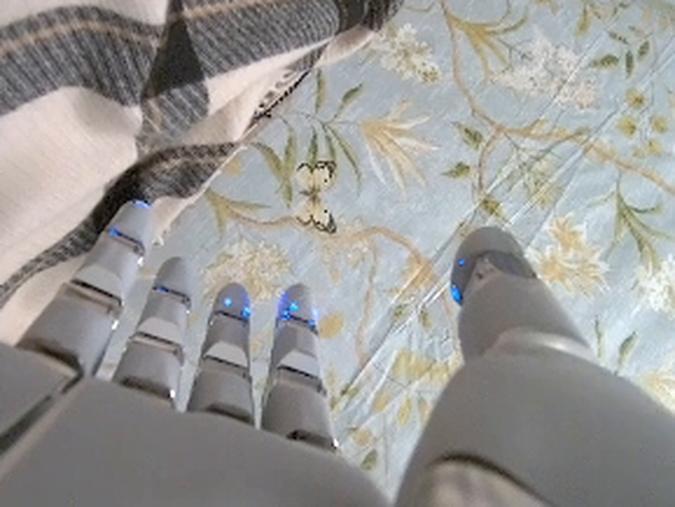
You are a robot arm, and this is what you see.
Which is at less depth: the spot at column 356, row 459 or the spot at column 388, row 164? spot at column 356, row 459
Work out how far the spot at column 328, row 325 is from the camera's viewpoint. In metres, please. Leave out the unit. 0.556
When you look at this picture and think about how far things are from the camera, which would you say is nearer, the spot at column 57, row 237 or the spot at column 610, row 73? spot at column 57, row 237
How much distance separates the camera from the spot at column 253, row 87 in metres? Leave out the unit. 0.330
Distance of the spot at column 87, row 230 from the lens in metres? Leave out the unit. 0.319
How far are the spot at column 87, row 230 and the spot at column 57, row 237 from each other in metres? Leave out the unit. 0.028
